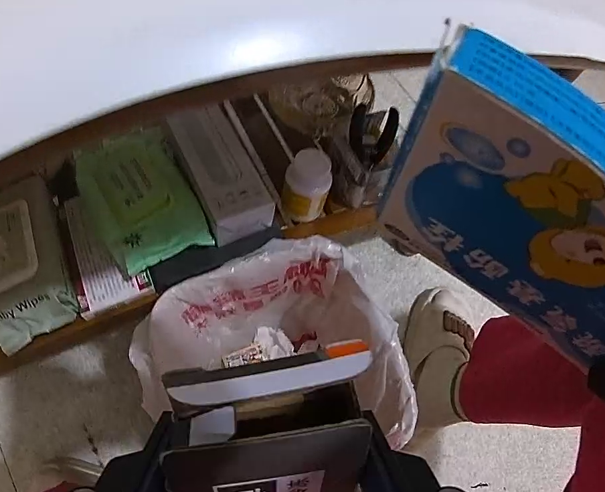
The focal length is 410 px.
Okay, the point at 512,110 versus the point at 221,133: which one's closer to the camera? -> Weighing the point at 512,110 against the point at 221,133 for camera distance, the nearer is the point at 512,110.
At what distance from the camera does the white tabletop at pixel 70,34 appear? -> From the viewpoint of this photo, the white tabletop at pixel 70,34 is 4.4 in away.
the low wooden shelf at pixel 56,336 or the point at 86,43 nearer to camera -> In this photo, of the low wooden shelf at pixel 56,336 and the point at 86,43, the one closer to the camera is the point at 86,43.
